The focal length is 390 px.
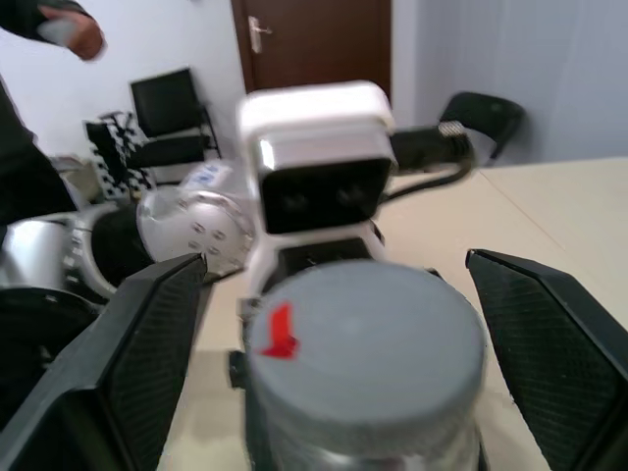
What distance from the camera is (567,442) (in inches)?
2.54

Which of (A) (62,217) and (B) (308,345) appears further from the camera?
(A) (62,217)

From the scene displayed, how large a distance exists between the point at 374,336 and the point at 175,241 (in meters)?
0.166

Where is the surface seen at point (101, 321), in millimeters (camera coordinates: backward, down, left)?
(-66, 15, 35)

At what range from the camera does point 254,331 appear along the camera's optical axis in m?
0.078

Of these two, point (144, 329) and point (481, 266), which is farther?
point (481, 266)

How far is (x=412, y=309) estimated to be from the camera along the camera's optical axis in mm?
79

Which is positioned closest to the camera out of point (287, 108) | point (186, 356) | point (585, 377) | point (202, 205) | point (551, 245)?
point (585, 377)

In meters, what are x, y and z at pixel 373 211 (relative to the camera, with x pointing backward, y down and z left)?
(-0.138, -0.007, -0.024)

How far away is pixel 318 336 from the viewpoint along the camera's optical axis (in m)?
0.072

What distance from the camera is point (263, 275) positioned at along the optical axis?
14.3cm

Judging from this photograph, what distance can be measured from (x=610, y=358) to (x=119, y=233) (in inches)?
9.01

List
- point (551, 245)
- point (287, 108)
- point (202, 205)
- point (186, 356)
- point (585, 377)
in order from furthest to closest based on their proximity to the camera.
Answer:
point (551, 245), point (202, 205), point (287, 108), point (186, 356), point (585, 377)

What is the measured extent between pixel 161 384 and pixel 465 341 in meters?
0.057

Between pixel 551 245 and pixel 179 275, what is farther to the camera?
pixel 551 245

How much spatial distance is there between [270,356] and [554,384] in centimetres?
5.1

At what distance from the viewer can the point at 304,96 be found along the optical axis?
0.385 ft

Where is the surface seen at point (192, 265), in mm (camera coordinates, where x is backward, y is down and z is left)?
(-93, 8, 27)

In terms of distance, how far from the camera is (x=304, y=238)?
150 millimetres

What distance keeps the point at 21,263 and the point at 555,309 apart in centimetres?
26.0

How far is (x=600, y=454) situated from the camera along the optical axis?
60 millimetres

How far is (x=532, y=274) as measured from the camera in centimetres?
7.5
